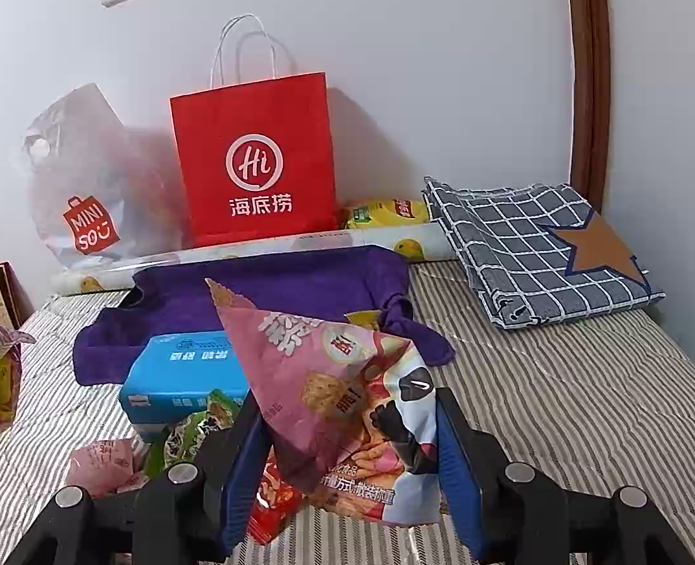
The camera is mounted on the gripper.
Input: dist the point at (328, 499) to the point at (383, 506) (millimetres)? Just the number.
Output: 15
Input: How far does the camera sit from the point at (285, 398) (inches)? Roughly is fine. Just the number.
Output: 4
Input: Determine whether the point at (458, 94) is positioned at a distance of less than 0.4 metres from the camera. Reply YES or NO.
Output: NO
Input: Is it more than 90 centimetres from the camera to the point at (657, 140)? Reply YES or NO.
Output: NO
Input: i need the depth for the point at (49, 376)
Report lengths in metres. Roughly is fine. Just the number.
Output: 0.37
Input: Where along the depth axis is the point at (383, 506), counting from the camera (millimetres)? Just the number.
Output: 92
